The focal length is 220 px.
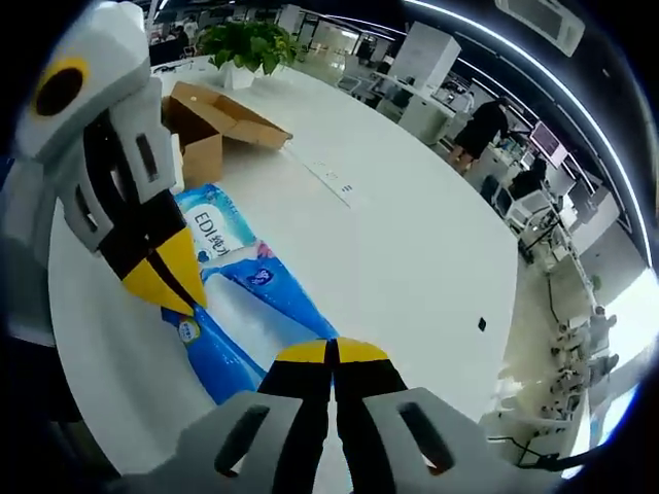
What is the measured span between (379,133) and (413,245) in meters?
0.481

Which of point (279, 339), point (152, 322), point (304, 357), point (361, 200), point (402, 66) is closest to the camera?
point (304, 357)

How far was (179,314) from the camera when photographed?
10.3cm

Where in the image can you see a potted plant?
[242, 46]

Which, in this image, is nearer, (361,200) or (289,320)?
(289,320)

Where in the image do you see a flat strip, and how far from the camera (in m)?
(330, 180), 0.413 m

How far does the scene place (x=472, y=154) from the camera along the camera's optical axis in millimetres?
1949

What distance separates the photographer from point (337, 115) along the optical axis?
65.5 cm

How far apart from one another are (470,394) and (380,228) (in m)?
0.338

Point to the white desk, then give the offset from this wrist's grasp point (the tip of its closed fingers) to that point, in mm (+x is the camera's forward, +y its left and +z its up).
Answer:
[412, 247], offset (250, -138, 48)

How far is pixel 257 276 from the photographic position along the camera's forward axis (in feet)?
0.450

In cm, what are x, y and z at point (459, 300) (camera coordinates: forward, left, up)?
(34.1, -23.9, -10.5)

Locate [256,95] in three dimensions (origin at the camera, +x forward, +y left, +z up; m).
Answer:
(0.604, 0.261, 0.524)

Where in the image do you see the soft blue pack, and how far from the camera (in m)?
(247, 298), 0.125 m

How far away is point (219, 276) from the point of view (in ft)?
0.412

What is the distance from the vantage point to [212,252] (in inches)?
8.51

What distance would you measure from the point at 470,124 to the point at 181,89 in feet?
8.612

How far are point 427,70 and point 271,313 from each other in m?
5.577

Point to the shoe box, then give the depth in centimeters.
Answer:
(211, 129), 27.2 centimeters

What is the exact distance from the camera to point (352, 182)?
1.421 feet

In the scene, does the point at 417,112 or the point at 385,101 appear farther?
the point at 385,101

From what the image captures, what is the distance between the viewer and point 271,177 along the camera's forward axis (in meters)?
0.369
